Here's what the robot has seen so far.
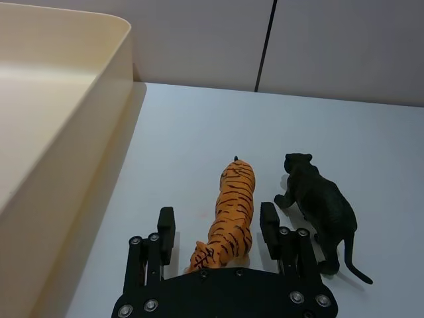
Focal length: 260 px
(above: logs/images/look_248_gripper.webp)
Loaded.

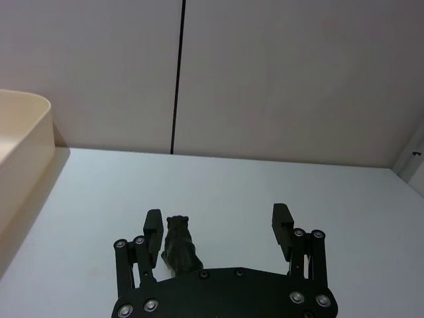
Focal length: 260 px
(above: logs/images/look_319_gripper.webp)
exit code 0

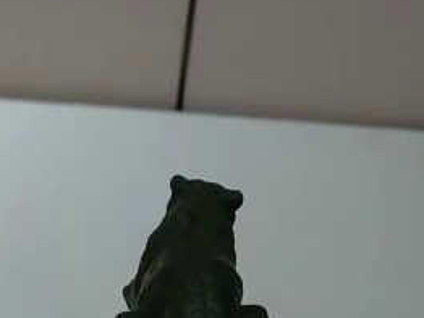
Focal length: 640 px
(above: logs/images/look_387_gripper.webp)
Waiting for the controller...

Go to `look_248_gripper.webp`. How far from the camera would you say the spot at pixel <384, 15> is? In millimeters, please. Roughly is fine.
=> 293
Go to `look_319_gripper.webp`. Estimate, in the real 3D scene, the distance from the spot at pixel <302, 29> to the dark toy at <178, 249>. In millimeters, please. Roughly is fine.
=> 298
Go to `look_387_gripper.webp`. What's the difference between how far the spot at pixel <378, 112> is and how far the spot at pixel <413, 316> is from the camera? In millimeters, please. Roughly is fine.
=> 125
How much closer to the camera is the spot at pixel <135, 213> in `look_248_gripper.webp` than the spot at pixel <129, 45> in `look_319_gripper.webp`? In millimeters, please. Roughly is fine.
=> 117
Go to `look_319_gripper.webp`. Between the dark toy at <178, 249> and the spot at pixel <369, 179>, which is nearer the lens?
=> dark toy at <178, 249>
